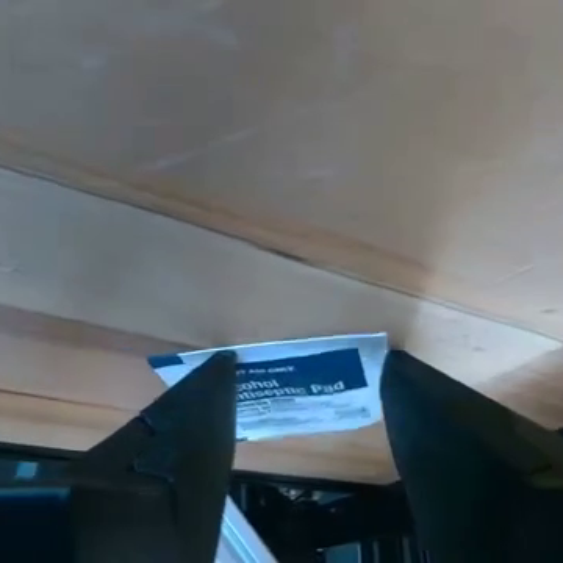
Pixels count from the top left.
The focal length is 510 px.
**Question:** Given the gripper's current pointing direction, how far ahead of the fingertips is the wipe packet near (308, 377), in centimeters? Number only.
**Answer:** 1.1

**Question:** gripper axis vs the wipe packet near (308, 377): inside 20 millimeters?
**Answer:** Yes.

